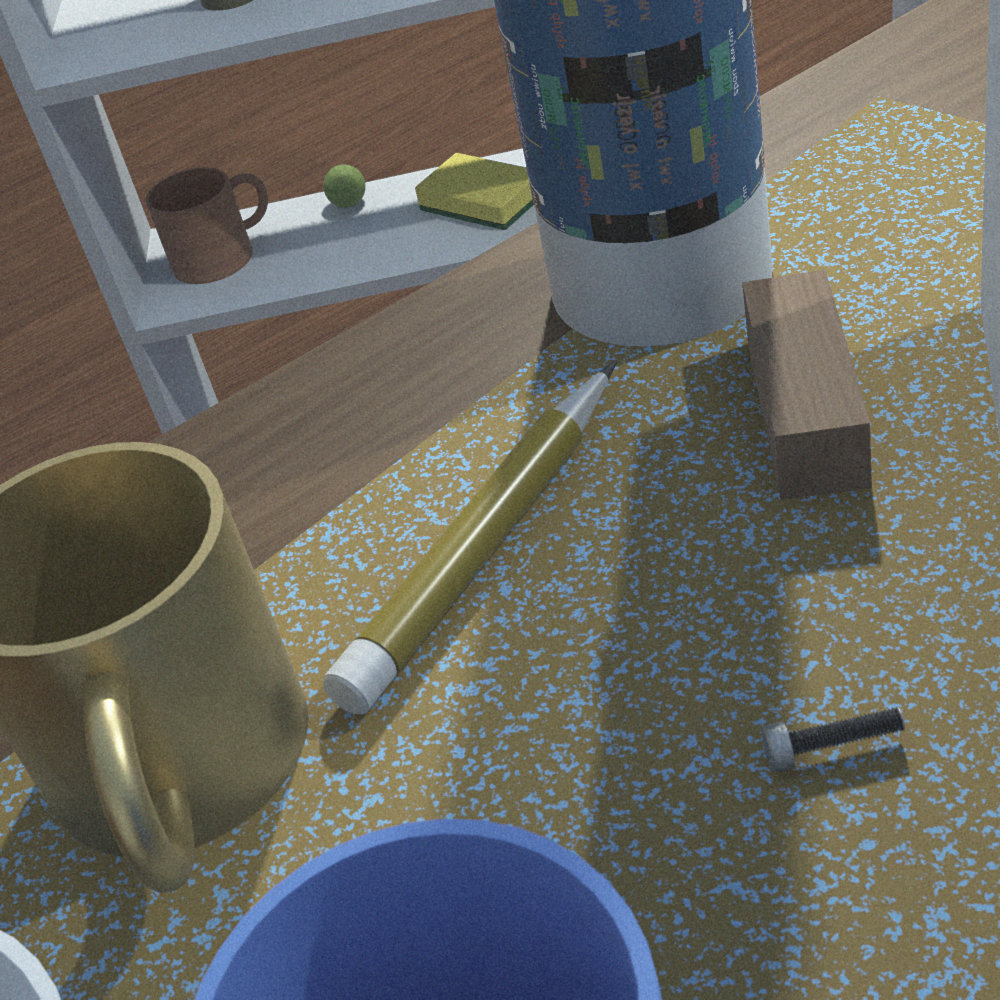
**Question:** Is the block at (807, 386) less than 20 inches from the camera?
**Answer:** yes

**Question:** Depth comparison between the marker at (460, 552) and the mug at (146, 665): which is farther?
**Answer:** It would be the marker.

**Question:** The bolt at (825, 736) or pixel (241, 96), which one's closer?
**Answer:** That's the bolt at (825, 736).

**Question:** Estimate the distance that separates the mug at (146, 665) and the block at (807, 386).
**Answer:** It comes to 7.9 inches.

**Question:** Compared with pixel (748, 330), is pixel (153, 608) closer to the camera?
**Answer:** yes

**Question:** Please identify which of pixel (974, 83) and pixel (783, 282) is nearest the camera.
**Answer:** It's pixel (783, 282).

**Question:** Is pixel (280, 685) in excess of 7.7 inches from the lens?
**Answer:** yes

